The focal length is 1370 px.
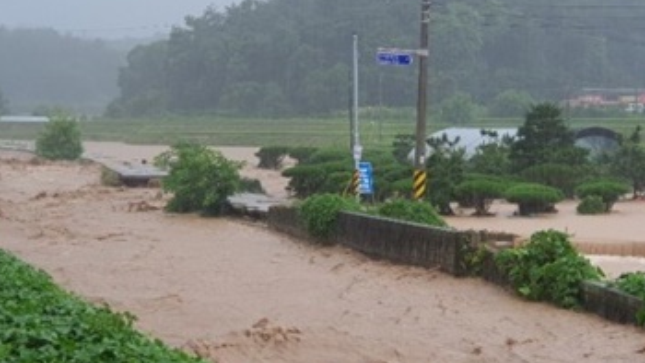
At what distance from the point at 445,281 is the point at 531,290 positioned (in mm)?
3072

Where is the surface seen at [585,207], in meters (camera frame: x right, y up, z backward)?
(7.69, -0.76, -40.12)

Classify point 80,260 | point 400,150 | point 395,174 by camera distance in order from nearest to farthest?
point 80,260 → point 395,174 → point 400,150

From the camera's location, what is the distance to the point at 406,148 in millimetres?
54379

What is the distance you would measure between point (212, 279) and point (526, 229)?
1192 centimetres

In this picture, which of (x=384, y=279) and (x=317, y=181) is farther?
(x=317, y=181)

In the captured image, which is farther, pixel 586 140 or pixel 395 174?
pixel 586 140

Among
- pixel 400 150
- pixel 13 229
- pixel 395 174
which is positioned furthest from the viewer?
pixel 400 150

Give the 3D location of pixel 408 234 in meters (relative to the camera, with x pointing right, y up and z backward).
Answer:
(1.60, -1.00, -25.58)

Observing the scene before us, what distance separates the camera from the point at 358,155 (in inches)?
1403

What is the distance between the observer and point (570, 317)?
18.8m

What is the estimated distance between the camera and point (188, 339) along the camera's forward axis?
58.0 feet

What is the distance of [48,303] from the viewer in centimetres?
1296

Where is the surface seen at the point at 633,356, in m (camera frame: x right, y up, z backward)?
(3.58, -2.02, -15.81)

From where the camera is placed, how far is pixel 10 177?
61.5 meters

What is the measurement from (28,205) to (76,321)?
33.8 metres

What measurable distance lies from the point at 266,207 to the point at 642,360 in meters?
22.2

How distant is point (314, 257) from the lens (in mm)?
28345

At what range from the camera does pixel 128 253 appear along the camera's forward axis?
29.7 meters

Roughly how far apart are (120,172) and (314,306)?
113 ft

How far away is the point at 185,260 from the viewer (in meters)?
28.3

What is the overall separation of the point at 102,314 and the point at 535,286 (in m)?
9.22

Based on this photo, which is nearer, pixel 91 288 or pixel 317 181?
pixel 91 288
